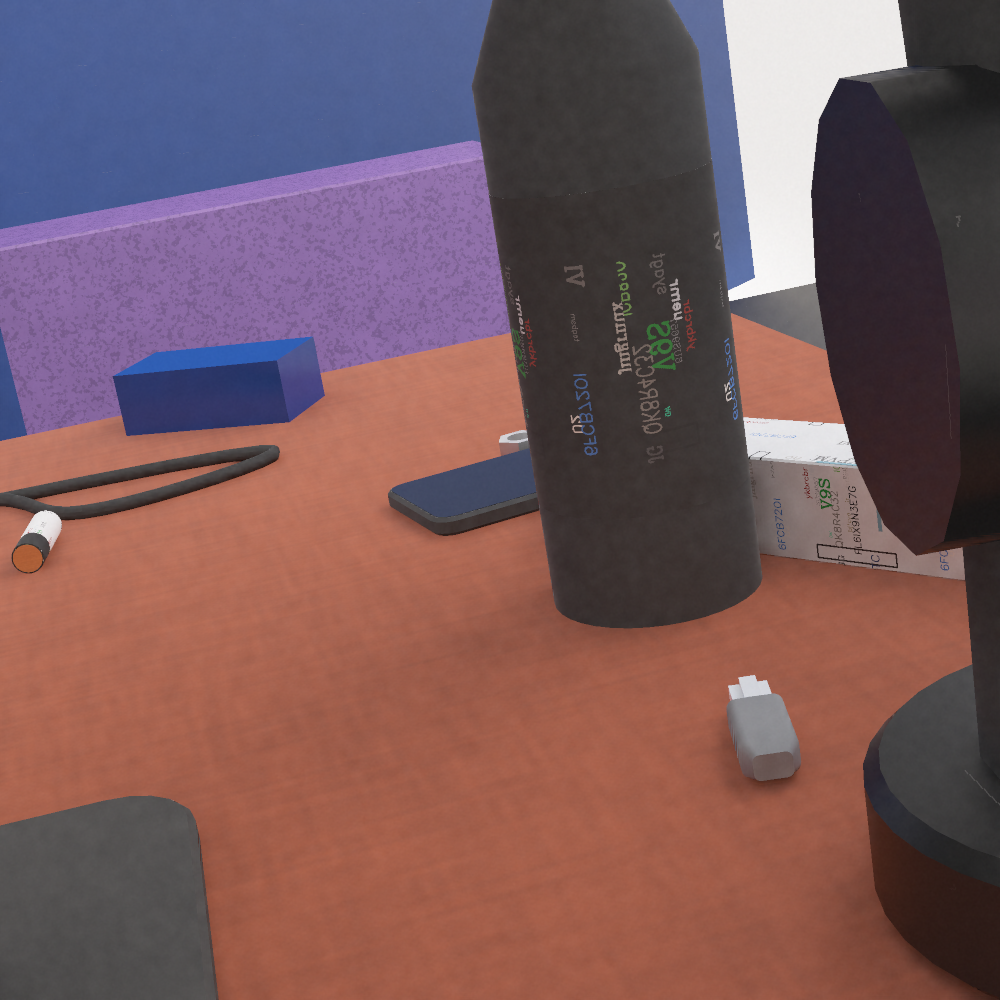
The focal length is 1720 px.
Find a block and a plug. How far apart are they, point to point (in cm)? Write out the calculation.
Block: pixel (220, 386), depth ≈ 96.5 cm
Plug: pixel (762, 731), depth ≈ 47.6 cm
Gap in the image plane ≈ 26.2 cm
Depth gap = 96.5 - 47.6 = 48.9 cm
Straight-line distance = √(gap in the image plane² + depth gap²) = √(26.2² + 48.9²) = 55.5 cm
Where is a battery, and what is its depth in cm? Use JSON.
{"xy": [36, 542], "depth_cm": 76.6}
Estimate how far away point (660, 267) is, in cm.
55.7
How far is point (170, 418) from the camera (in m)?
0.98
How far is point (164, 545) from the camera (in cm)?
77.5
